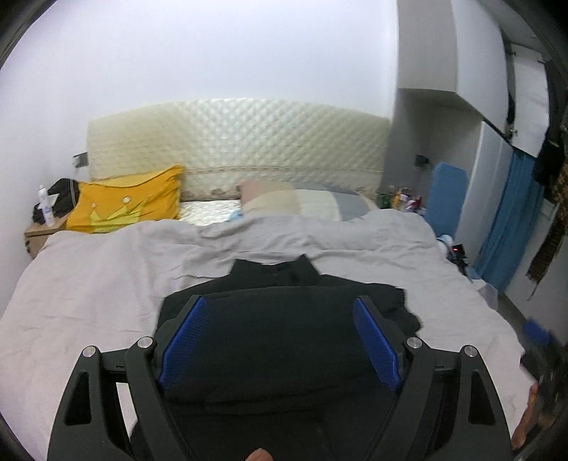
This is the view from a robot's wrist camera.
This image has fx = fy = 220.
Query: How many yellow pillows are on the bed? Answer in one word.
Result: One
Query: Checking: how far is the quilted cream headboard near <241, 141> from my camera right now?
Result: 99.4 centimetres
Query: between the surface at <245, 225> and the spot near <447, 195> which is further from camera
Result: The spot near <447, 195>
Query: Which one is less deep in the scene, the striped pillow near <305, 202> or the grey bed cover near <99, 283>?
Result: The grey bed cover
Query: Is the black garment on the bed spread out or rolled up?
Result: Spread out
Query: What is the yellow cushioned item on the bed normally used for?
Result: It is normally used for resting your head on.
